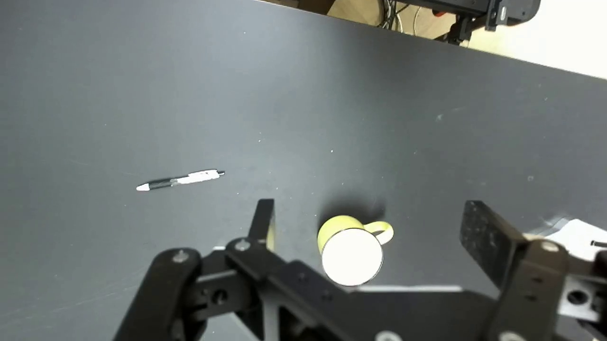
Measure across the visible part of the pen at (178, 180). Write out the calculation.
Physical size: about 14.4 cm
Opposite edges: (136, 189), (224, 171)
Apparent size = sqrt((224 - 136)^2 + (189 - 171)^2) = 90 px
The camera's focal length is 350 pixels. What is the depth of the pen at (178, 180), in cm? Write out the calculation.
Depth = focal length * physical size / apparent size = 350 * 14.4 / 90 = 56.0 cm
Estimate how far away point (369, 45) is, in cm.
56.2
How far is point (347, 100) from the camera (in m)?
0.575
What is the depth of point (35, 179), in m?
0.552
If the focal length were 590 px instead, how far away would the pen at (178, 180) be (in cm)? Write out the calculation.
Depth = focal length * physical size / apparent size = 590 * 14.4 / 90 = 94.4 cm
